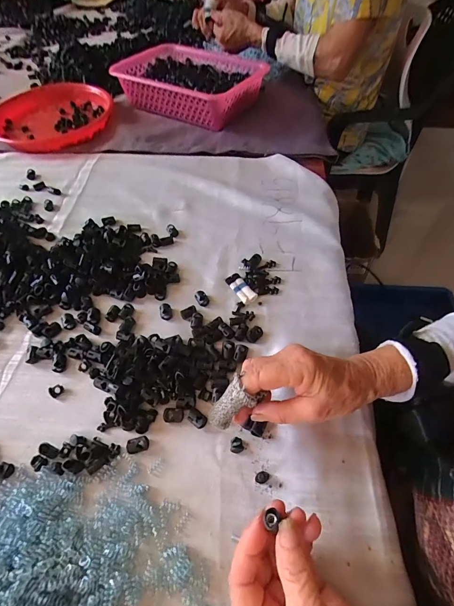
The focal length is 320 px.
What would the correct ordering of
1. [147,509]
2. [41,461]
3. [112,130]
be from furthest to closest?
[112,130]
[41,461]
[147,509]

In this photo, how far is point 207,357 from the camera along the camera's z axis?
35.4cm

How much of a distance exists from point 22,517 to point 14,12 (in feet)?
4.417

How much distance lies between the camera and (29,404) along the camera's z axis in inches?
13.26

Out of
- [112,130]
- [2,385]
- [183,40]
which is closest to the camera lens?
[2,385]

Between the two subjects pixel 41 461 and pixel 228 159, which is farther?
pixel 228 159

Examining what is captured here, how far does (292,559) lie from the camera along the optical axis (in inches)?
7.54

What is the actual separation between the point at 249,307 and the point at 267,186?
235 mm

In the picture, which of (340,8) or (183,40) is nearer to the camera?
(340,8)

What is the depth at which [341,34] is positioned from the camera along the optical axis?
0.489 meters

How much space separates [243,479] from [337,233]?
0.340m

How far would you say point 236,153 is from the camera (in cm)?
57.5

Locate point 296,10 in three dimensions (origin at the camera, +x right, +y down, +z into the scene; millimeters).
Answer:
(130, -542, 620)

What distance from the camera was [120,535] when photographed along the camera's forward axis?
0.257 metres

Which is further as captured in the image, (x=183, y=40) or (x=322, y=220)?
(x=183, y=40)

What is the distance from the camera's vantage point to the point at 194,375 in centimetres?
34.1

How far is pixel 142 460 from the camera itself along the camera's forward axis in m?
0.297

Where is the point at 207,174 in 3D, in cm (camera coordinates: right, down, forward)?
(-3.2, -21.7, 55.6)

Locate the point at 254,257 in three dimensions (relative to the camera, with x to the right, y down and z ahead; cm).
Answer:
(3.7, -6.0, 43.6)

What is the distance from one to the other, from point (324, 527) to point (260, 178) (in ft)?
1.590

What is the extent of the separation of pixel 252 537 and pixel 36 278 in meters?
0.376

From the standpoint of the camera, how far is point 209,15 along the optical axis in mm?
665

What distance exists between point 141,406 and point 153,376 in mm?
32
